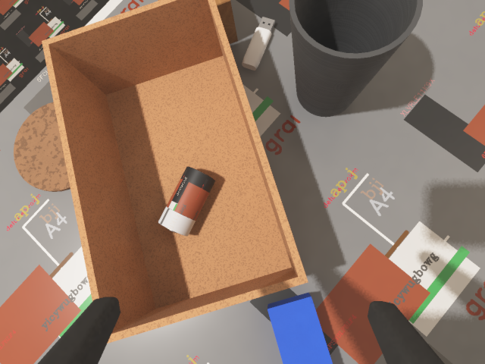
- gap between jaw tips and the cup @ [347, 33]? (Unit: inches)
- 8.9 inches, roughly.
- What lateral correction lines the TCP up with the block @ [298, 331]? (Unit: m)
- About 0.039 metres right, I think.
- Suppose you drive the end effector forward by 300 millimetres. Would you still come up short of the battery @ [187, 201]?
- no
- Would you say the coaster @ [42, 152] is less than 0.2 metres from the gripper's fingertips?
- no
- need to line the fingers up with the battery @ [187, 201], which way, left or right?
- Left, that's it.
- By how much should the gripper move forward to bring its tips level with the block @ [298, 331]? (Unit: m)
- Looks like 0.101 metres.
